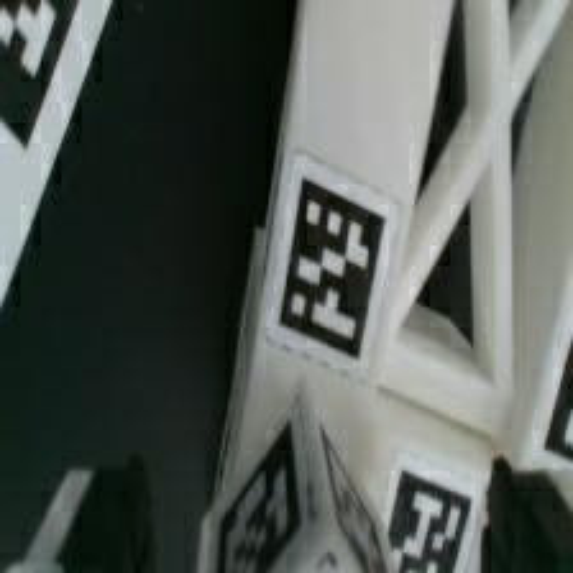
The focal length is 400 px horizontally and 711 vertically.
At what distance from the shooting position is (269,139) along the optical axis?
187 millimetres

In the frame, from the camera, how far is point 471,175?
100 mm

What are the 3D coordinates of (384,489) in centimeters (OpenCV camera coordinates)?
(2.3, 2.9, 10.0)

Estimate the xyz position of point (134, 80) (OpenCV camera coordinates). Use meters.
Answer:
(-0.069, -0.050, 0.178)

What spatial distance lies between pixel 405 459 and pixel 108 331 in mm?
149

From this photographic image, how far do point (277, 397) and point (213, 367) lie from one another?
0.112 m

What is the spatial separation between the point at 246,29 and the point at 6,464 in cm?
16.8

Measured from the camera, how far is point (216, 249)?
19.2 centimetres

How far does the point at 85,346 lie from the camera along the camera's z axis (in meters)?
0.194

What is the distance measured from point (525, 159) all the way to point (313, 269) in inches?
2.50

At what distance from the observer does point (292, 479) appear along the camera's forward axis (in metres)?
0.073

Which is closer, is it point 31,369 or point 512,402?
point 512,402

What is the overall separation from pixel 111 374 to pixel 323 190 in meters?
0.148

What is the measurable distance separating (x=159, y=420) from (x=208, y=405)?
24 millimetres

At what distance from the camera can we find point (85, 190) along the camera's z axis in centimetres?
18.4

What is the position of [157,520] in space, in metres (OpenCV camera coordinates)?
(-0.069, 0.070, 0.210)

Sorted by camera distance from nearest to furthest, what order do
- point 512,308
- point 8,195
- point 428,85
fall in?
point 428,85 → point 512,308 → point 8,195

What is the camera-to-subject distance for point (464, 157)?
100 mm

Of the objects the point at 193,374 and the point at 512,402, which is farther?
the point at 193,374

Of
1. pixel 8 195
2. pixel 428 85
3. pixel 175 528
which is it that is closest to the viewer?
pixel 428 85

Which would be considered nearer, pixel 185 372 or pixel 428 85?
pixel 428 85

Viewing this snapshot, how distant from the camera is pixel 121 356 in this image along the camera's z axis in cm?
19.6

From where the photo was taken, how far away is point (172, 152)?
0.604ft
